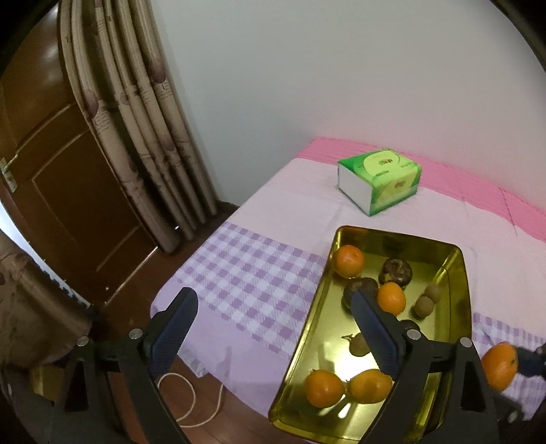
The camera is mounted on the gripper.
The depth of the spot at pixel (249, 320) is 24 centimeters.
Measured in 3D, the distance from the green tissue box near (378, 181) to the spot at pixel (249, 320) is 27 centimeters.
The Euclidean distance from the spot at pixel (234, 91) to the spot at pixel (217, 328) measures 72 centimeters.
Relative to the camera, the green tissue box near (378, 181) sits at a depth of 29 centimeters.
Of the spot at pixel (420, 89) and the spot at pixel (376, 333), the more remote from the camera is the spot at pixel (420, 89).
